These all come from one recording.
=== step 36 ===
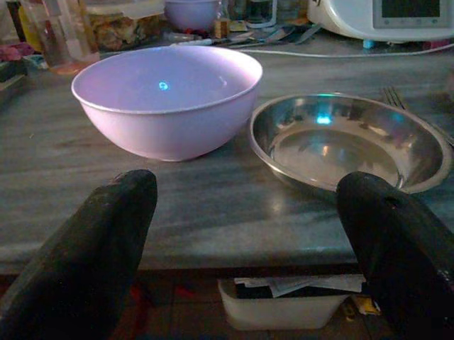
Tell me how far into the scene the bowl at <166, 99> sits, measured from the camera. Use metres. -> I'd estimate 0.282 meters.
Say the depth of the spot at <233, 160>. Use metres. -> Roughly 0.240 meters from the viewpoint.
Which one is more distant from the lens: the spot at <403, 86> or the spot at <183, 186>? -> The spot at <403, 86> is deeper.
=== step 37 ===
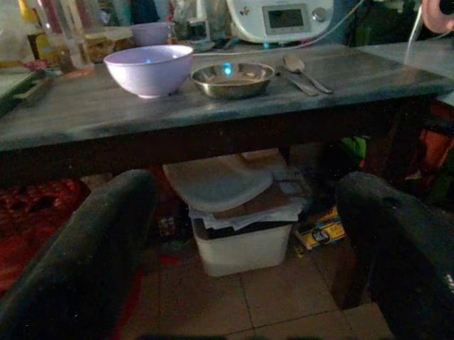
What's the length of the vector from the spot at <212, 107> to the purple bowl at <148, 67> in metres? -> Straight line: 0.111 meters.
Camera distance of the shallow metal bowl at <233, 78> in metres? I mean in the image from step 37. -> 0.527 meters, roughly.
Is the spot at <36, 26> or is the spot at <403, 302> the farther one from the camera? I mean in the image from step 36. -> The spot at <36, 26> is the more distant one.
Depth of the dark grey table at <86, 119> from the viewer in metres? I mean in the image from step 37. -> Somewhere near 0.429 meters.
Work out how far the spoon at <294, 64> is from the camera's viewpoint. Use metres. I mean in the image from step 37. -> Roughly 0.575 meters from the viewpoint.
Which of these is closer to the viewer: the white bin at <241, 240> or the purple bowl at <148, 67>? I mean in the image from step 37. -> The purple bowl is nearer the lens.
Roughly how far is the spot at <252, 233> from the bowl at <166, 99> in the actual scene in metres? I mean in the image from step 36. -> 0.167 meters or so.
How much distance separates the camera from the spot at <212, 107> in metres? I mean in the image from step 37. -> I'd estimate 0.439 meters.
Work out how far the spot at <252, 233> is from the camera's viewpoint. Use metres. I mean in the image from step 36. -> That's 0.182 meters.
